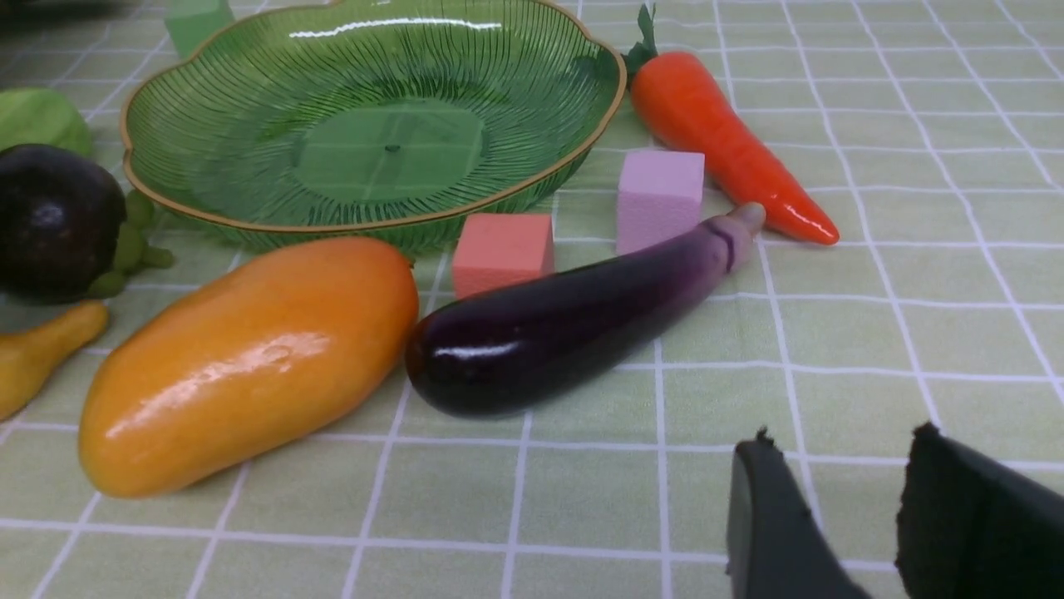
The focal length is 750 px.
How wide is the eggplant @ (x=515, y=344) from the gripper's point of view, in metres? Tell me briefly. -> A grasp on the eggplant @ (x=515, y=344) requires a jaw opening of about 0.038m.
